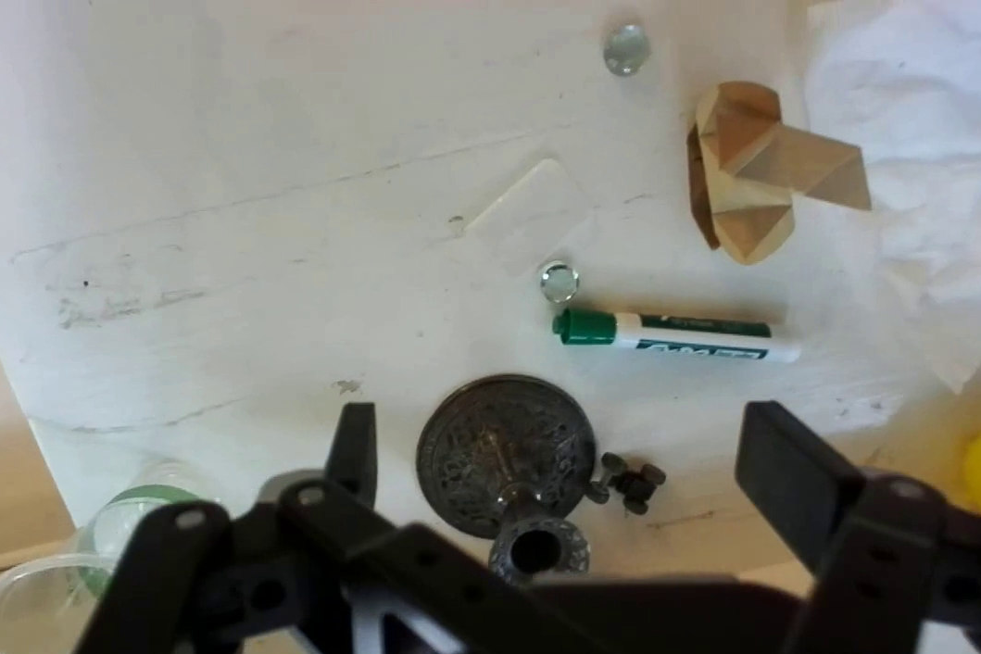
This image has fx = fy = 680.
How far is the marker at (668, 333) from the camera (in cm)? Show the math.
Actual size ≈ 11.6 cm
Endpoints: (552, 325), (798, 344)
Size in pixels = √((798 - 552)² + (344 - 325)²) = 247 px
Distance = focal length × actual size / size in pixels = 680 × 11.6 / 247 = 31.9 cm
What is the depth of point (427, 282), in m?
0.323
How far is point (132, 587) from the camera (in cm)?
9.3
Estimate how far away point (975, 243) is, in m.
0.320
